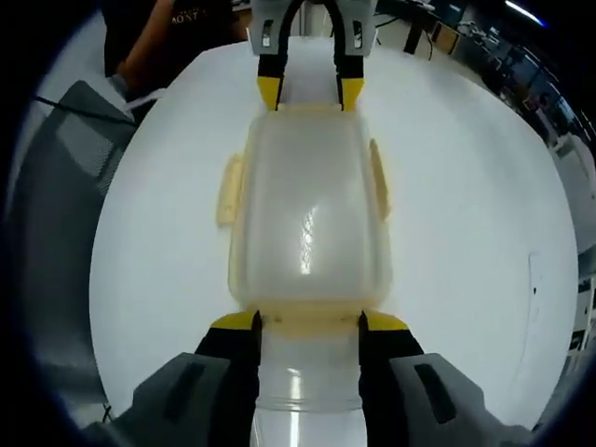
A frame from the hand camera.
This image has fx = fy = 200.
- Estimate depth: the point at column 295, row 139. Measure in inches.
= 6.3
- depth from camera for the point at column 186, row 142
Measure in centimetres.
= 17.0
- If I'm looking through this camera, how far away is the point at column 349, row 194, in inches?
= 5.6
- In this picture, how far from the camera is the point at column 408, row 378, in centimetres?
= 4.4
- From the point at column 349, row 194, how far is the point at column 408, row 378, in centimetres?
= 12.4
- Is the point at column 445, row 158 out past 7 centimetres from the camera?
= Yes.
